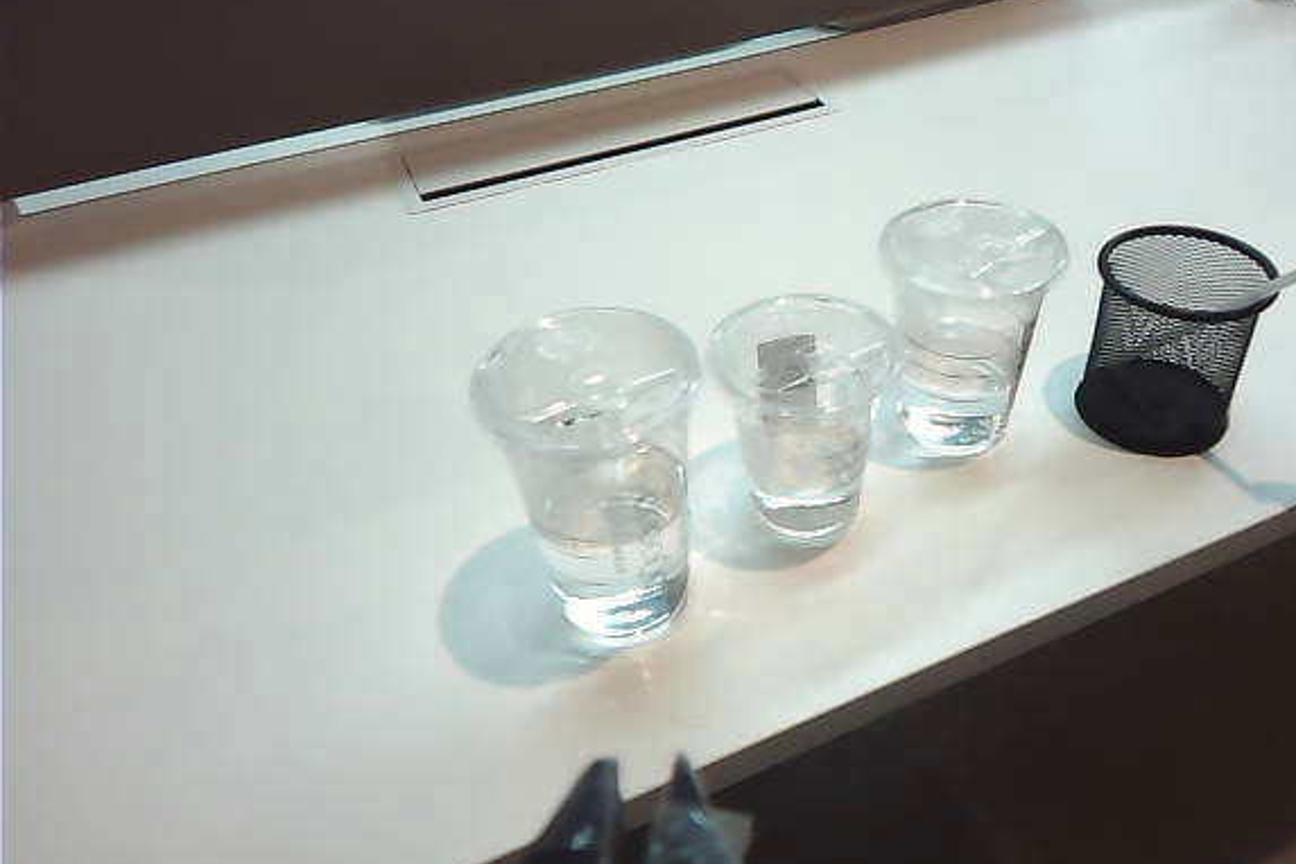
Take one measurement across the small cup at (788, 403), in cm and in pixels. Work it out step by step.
Real size ≈ 11.5 cm
Edges: (760, 513), (816, 296)
Size in pixels = √((816 - 760)² + (513 - 296)²) = 224 px
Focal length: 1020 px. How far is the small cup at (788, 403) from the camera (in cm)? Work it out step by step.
Depth = focal length × real size / size in pixels = 1020 × 11.5 / 224 = 52.4 cm
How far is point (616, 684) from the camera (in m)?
0.482
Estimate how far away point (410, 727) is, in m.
0.469
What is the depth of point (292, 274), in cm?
76.8
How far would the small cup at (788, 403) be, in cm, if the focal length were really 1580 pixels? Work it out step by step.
Depth = focal length × real size / size in pixels = 1580 × 11.5 / 224 = 81.1 cm
